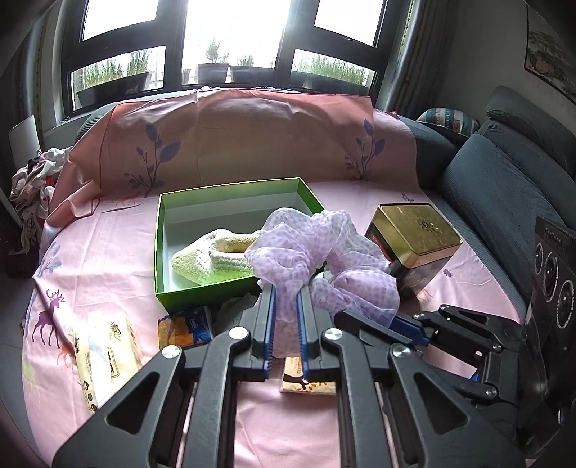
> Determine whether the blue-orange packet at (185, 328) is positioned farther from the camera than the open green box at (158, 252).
No.
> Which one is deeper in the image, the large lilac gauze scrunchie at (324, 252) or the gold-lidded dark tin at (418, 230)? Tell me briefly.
The gold-lidded dark tin, it's more distant.
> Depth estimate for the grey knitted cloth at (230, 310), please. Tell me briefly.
Roughly 25.1 cm.
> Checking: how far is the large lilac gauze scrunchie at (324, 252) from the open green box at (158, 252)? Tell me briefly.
The distance is about 23.3 cm.
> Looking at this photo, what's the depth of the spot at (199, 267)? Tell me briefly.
Roughly 28.1 cm.
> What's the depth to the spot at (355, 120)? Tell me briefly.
I'd say 55.8 cm.
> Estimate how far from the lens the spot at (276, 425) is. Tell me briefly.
Roughly 18.1 cm from the viewpoint.
